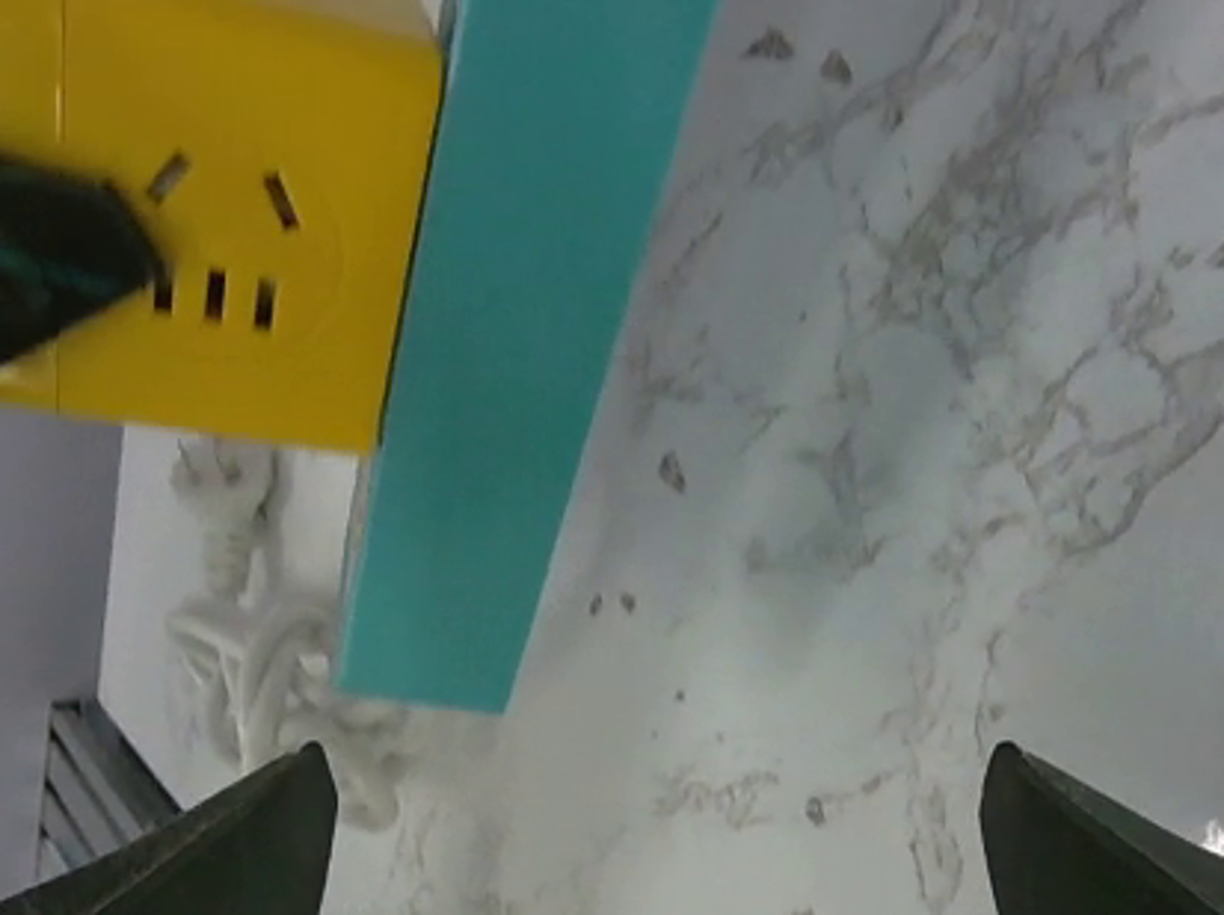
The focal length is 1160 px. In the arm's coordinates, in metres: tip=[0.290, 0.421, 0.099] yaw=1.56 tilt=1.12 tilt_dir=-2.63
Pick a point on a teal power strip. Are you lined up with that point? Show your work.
Teal power strip: at (588, 7)
Spot straight below the gripper: (999, 740)
Gap right in the image ≈ 0.005 m (measured parallel to the ground, though from here the point appears left of the landing spot)
Gap up in the image ≈ 0.094 m
Image right, in the arm's axes = (cos(yaw), sin(yaw)) = (cos(1.56), sin(1.56)) = (0.011, 1.000)
Image up, in the arm's axes = (-sin(yaw), cos(yaw)) = (-1.000, 0.011)
Move = gap right * image right + gap up * image up = 0.005 * (0.011, 1.000) + 0.094 * (-1.000, 0.011) = (-0.094, 0.006) m
Goal = tip + move = (0.290, 0.421) + (-0.094, 0.006) = (0.196, 0.427) m
Distance to move = sqrt((-0.094)^2 + 0.006^2) = 0.094 m
Lined up (within 0.02 m)? 0.094 >= 0.02, so no
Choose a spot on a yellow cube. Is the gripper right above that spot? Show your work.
Yellow cube: at (244, 81)
Spot straight below the gripper: (999, 740)
Gap right in the image ≈ -0.022 m
Gap up in the image ≈ 0.085 m
Image right, in the arm's axes = (cos(yaw), sin(yaw)) = (cos(1.56), sin(1.56)) = (0.011, 1.000)
Image up, in the arm's axes = (-sin(yaw), cos(yaw)) = (-1.000, 0.011)
Move = gap right * image right + gap up * image up = -0.022 * (0.011, 1.000) + 0.085 * (-1.000, 0.011) = (-0.085, -0.021) m
Goal = tip + move = (0.290, 0.421) + (-0.085, -0.021) = (0.205, 0.400) m
Distance to move = sqrt((-0.085)^2 + (-0.021)^2) = 0.088 m
Lined up (within 0.02 m)? 0.088 >= 0.02, so no
